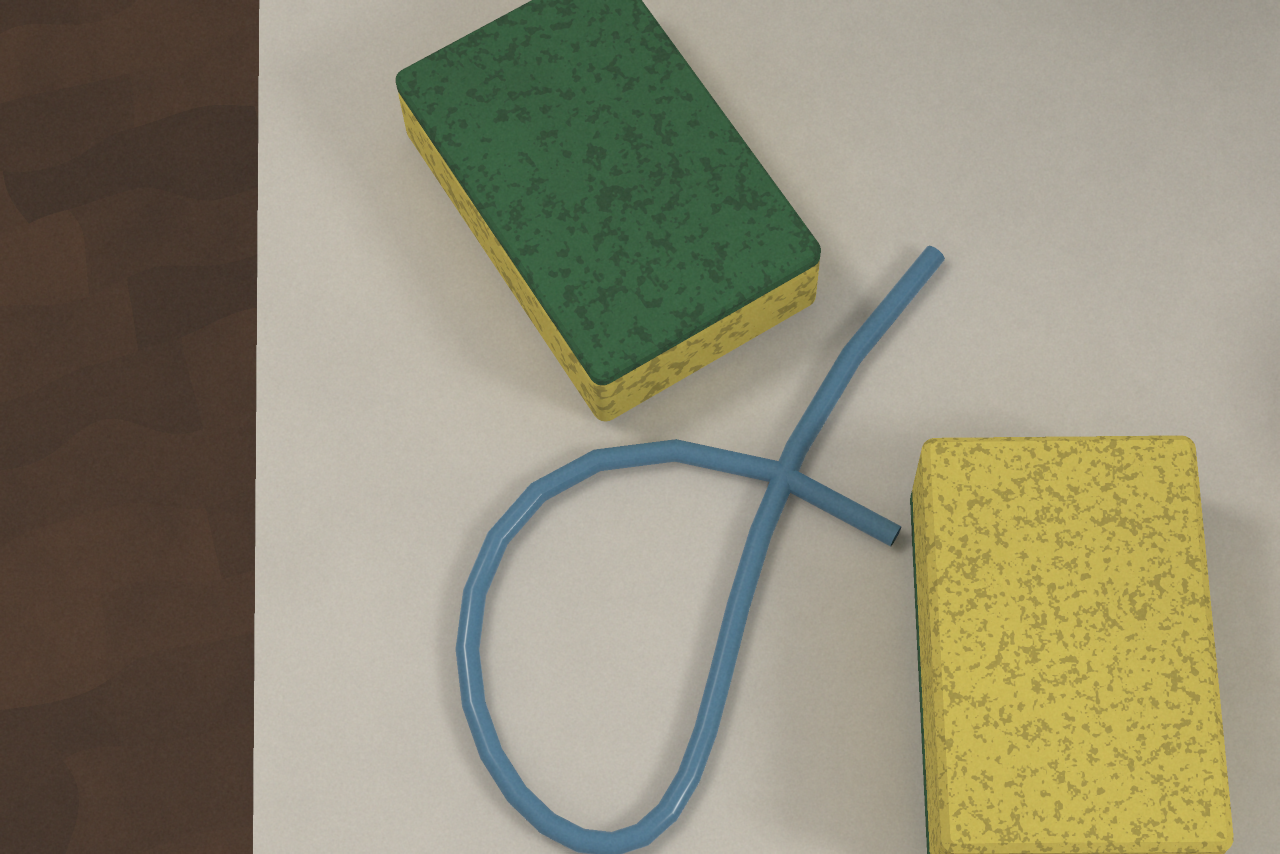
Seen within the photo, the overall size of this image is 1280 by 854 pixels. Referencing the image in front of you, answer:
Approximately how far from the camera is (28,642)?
1444 mm

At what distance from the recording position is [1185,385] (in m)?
0.668

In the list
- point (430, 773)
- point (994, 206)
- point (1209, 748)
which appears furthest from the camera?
point (994, 206)

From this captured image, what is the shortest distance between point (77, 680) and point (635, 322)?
875mm

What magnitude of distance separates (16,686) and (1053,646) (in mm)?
961

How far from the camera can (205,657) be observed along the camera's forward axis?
143.8 centimetres

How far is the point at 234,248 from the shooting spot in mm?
1541

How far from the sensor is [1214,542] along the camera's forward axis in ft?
2.133

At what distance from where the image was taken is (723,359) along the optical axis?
2.209 feet

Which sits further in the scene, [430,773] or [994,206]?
[994,206]

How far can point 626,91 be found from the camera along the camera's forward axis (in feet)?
2.198

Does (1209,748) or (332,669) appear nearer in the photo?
(1209,748)

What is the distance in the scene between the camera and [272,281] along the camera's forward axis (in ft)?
2.248

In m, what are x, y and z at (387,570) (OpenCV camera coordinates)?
(-0.067, 0.038, 0.652)

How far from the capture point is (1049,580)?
60.6 centimetres

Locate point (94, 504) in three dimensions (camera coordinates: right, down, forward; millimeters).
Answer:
(-330, 47, 1476)

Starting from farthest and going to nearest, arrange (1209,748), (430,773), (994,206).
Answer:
(994,206)
(430,773)
(1209,748)

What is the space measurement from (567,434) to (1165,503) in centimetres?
16.2

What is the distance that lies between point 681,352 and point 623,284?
0.024m

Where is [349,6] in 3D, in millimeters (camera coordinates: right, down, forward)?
(-86, -124, 719)

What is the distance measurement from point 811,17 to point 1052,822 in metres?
0.256

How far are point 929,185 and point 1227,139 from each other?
8.7cm

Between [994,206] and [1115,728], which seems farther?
[994,206]
